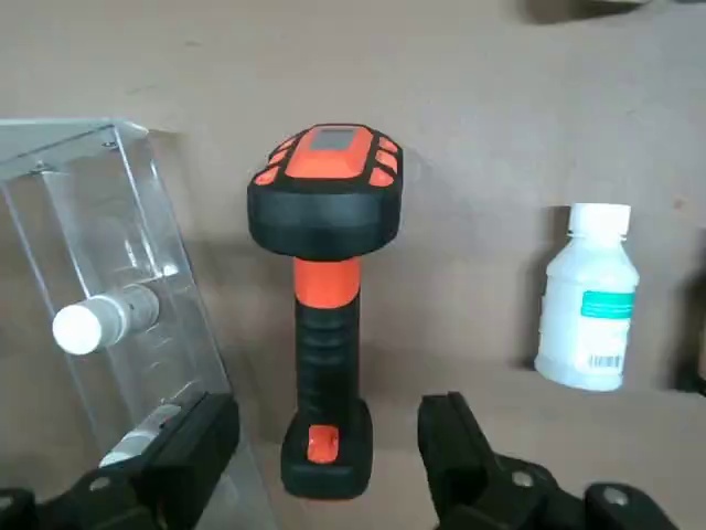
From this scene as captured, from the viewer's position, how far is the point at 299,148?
20.4 centimetres

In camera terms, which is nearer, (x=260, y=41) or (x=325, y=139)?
(x=325, y=139)

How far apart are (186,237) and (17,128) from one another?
10.0 centimetres

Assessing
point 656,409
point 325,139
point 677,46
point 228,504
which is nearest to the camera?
point 325,139

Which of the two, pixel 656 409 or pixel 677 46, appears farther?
pixel 656 409

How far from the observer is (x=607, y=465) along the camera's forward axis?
277mm

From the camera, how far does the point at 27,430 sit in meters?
0.298

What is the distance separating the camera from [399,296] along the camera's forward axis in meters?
0.270

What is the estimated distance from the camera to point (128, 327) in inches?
9.66

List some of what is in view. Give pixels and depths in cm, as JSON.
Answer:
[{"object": "white bottle", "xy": [587, 310], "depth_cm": 22.3}, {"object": "barcode scanner", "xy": [325, 277], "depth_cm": 19.1}]

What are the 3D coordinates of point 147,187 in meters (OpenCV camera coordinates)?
(-0.133, -0.052, 0.269)

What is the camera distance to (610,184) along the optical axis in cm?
25.2

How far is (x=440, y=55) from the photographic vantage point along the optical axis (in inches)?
9.73

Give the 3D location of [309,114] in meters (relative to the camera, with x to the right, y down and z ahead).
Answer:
(-0.028, -0.094, 0.257)

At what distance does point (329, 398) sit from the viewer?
0.206m

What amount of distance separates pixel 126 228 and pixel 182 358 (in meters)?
0.093

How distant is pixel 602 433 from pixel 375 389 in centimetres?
15.0

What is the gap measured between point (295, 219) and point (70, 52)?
0.209 meters
